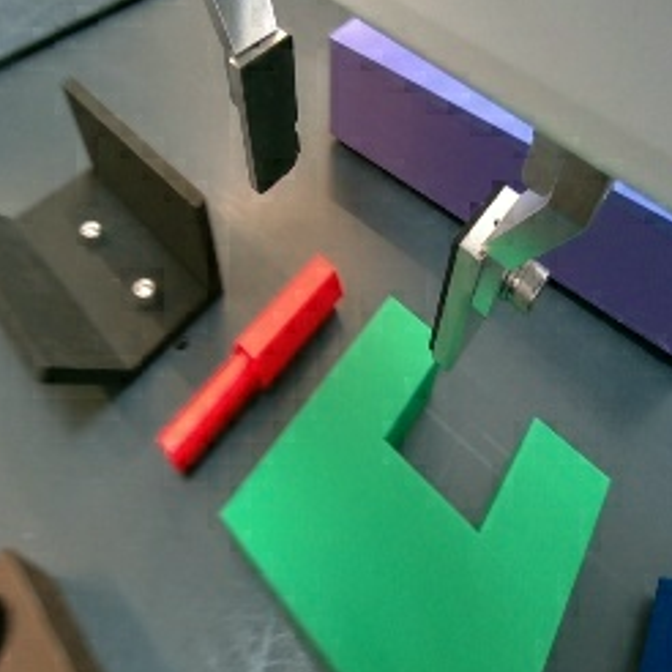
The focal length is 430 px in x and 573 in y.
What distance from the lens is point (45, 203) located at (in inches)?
9.80

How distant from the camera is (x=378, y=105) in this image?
0.254m

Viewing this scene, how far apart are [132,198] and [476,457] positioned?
20.8 cm

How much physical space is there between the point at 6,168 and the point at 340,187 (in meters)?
0.219

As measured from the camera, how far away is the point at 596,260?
212 mm

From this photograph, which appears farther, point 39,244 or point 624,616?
point 39,244

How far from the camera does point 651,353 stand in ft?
0.715

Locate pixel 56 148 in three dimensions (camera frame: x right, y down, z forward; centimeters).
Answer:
(-19.0, -9.5, 28.4)

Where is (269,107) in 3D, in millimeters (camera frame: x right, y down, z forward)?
(-26, -66, 162)

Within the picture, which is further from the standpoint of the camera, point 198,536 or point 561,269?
point 561,269

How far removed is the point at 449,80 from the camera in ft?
0.759

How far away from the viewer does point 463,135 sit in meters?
0.227

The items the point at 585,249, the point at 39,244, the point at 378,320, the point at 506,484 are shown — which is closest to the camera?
the point at 506,484

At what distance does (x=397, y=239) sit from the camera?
0.824ft

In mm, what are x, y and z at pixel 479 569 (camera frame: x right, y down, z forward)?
(47, 57, 139)

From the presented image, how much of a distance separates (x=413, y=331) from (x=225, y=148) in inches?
7.00

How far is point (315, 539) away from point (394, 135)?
0.614ft

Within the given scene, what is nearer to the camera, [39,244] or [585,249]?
[585,249]

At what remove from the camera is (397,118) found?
0.250 meters

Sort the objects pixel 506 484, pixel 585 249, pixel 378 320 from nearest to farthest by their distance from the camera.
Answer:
pixel 506 484, pixel 378 320, pixel 585 249

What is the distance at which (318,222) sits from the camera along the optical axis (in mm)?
256

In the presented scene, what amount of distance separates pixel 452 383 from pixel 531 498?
2.47 inches
